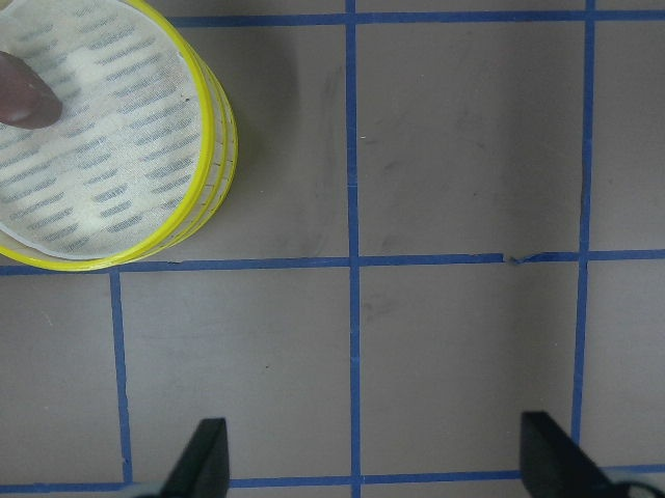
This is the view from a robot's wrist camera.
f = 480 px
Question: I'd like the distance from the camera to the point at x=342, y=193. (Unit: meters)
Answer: roughly 0.481 m

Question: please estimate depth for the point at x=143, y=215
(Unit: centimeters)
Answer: roughly 39.4 cm

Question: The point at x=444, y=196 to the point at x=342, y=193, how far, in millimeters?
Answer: roughly 103 mm

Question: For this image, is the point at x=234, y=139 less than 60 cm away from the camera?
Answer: yes

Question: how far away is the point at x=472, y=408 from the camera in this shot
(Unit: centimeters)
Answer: roughly 50.8 cm

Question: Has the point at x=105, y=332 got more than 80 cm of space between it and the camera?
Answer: no

